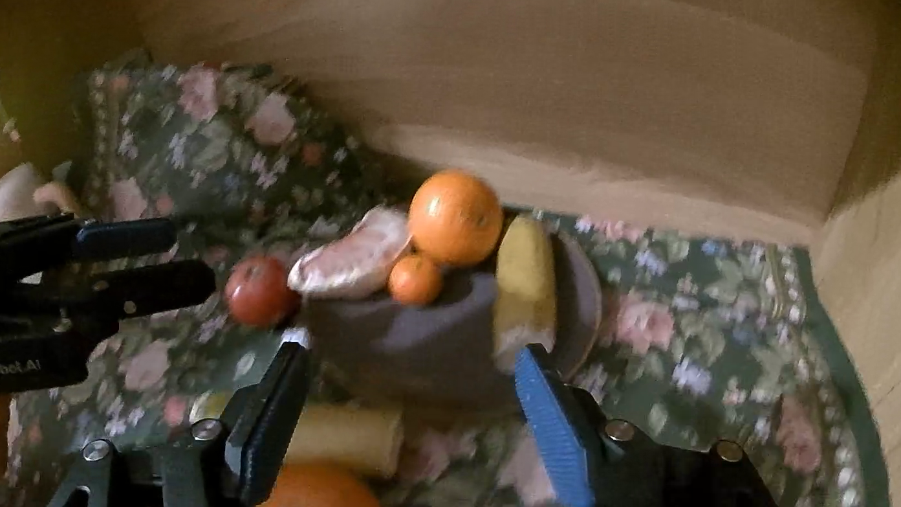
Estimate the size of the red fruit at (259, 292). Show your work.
Actual size ≈ 4.8 cm
Edges: (245, 259), (273, 326)
Size in the image = √((273 - 245)² + (326 - 259)²) = 73 px
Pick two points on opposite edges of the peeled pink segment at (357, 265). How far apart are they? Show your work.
Actual size ≈ 4.5 cm
Edges: (340, 239), (376, 292)
Size in the image = √((376 - 340)² + (292 - 239)²) = 64 px
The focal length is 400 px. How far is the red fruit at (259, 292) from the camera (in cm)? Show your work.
Depth = focal length · actual size / size in the image = 400 · 4.8 / 73 = 26.3 cm
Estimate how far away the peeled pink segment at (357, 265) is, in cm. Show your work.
Depth = focal length · actual size / size in the image = 400 · 4.5 / 64 = 28.1 cm
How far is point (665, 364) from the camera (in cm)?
21.0
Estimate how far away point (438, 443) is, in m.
0.193
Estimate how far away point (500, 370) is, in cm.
21.5
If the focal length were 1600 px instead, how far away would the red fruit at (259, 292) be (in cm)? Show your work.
Depth = focal length · actual size / size in the image = 1600 · 4.8 / 73 = 105.2 cm
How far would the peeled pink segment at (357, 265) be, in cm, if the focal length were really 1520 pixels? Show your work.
Depth = focal length · actual size / size in the image = 1520 · 4.5 / 64 = 106.9 cm
